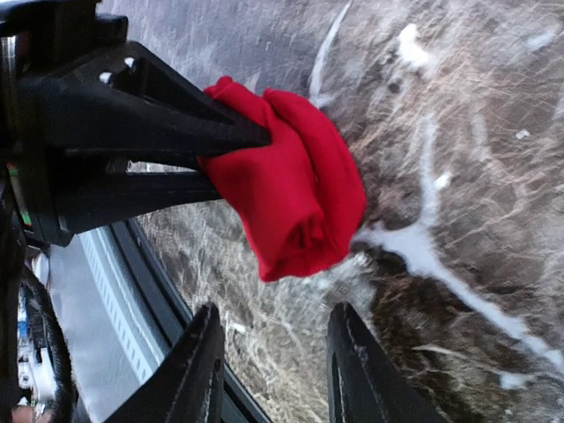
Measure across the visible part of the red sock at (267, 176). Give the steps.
True span: about 4.6 cm
Edges: (225, 199), (341, 138)
Span in pixels = sqrt((341 - 225)^2 + (199 - 138)^2) = 131 px
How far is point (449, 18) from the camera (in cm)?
7.7
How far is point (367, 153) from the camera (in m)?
0.101
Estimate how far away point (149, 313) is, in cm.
21.0
